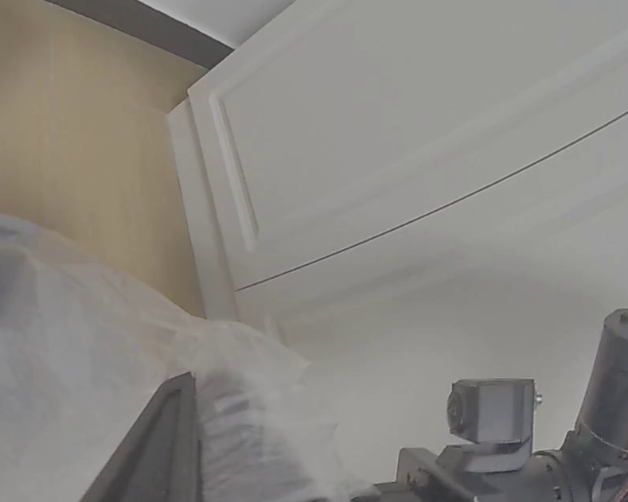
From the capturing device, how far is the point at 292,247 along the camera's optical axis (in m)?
0.602

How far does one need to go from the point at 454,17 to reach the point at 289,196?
333 millimetres

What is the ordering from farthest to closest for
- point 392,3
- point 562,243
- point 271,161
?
point 271,161, point 392,3, point 562,243

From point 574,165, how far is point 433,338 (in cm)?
24.6

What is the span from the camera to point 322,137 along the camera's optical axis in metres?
0.576

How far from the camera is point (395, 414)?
52.5 centimetres

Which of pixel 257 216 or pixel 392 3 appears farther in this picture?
pixel 257 216

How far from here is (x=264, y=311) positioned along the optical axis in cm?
62.6

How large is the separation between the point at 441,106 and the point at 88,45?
0.648m

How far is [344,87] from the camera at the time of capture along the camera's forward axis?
557 mm

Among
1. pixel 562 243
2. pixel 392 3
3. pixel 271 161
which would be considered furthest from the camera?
pixel 271 161

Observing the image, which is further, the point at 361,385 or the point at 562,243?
the point at 361,385

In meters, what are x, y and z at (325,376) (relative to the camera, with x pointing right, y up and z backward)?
(0.019, -0.171, -0.573)

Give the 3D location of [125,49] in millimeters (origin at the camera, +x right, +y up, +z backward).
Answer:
(-387, 423, -731)

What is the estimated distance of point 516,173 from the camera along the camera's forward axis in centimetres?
45.2

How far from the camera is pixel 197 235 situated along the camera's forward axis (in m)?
0.722

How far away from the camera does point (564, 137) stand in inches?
16.60

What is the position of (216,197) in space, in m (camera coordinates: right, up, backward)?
(-0.163, 0.089, -0.681)

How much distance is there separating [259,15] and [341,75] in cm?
45.6

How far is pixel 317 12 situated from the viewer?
574 millimetres

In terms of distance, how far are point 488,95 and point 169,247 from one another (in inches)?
21.08

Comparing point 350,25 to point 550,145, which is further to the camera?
point 350,25

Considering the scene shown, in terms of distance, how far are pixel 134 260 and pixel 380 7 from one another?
0.531 metres
